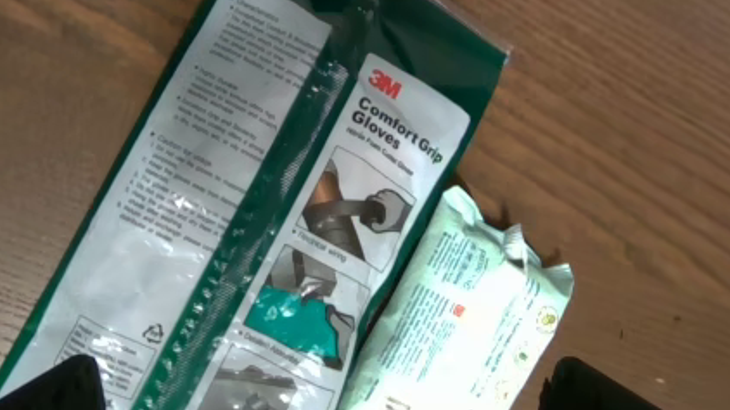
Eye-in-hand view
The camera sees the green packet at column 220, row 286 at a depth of 23.7 centimeters.
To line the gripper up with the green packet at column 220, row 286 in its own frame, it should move 4.1 centimeters to the left and 6.9 centimeters down.
